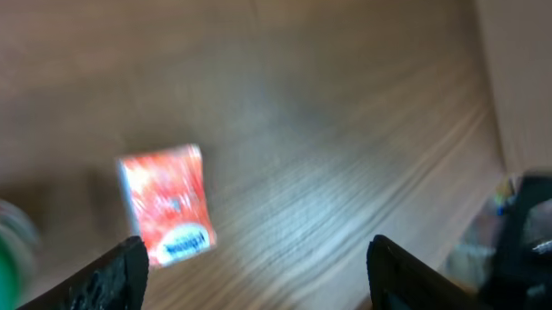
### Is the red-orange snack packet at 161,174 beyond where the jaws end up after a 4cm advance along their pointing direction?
Yes.

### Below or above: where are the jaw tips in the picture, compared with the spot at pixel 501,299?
Above.

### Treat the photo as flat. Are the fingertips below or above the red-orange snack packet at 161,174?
Below.

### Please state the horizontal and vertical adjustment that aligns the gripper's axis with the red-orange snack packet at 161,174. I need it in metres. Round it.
Left 0.07m; down 0.03m.

